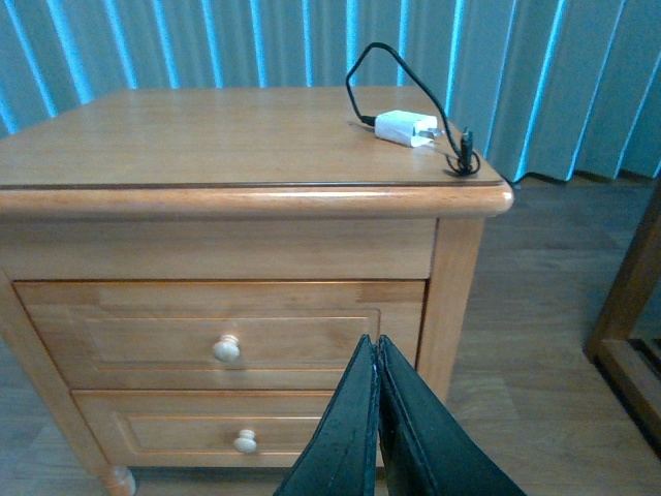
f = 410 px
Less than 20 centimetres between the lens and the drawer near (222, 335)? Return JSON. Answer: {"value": false}
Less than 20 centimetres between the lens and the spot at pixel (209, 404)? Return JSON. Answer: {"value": false}
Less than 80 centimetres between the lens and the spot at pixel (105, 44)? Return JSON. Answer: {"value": false}
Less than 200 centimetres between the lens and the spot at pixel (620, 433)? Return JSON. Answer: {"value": true}
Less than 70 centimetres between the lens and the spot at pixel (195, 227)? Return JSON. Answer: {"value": true}
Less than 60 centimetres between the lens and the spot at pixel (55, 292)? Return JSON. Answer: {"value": true}
